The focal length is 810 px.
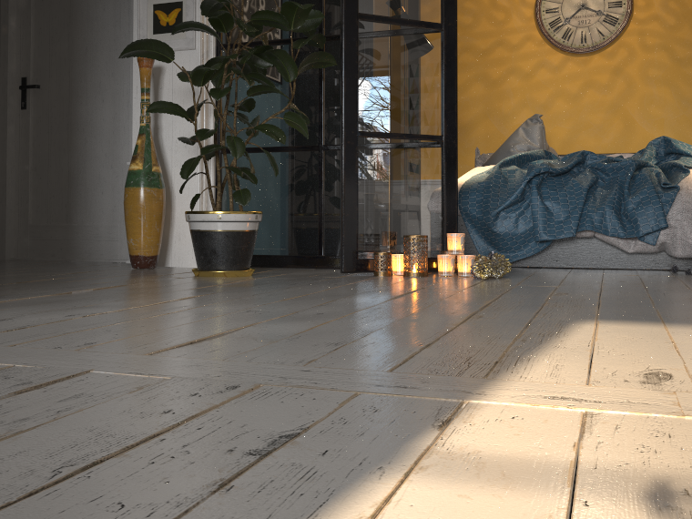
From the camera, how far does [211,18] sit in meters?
3.56

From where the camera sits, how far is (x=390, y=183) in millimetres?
3831

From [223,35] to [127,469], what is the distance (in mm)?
3846

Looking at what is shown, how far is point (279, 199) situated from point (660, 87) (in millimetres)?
3467

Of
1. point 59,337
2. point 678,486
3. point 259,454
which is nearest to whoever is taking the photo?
point 678,486

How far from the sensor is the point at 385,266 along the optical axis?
3827 mm

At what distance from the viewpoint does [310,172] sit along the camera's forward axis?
4244 millimetres

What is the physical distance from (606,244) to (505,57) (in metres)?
2.71

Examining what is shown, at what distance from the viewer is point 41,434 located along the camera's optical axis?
0.96 metres

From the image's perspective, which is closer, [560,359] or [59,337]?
[560,359]

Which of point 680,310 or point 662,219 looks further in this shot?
point 662,219

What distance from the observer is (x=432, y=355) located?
61.0 inches

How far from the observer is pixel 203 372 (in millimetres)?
1351

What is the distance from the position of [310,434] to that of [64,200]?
174 inches

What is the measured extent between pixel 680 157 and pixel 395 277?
192cm

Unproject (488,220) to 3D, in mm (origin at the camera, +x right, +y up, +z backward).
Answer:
(758, 208, -4320)

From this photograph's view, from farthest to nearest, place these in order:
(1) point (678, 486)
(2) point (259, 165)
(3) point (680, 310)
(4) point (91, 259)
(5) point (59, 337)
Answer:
1. (4) point (91, 259)
2. (2) point (259, 165)
3. (3) point (680, 310)
4. (5) point (59, 337)
5. (1) point (678, 486)

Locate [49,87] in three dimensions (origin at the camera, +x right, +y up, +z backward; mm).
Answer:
(-1888, 1090, -4998)

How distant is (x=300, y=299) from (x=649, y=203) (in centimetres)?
224

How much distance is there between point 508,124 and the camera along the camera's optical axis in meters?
6.52

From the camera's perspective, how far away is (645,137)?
621 centimetres

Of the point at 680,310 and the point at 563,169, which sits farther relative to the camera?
the point at 563,169

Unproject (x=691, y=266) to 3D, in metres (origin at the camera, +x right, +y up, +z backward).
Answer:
(1.75, -0.03, -4.16)
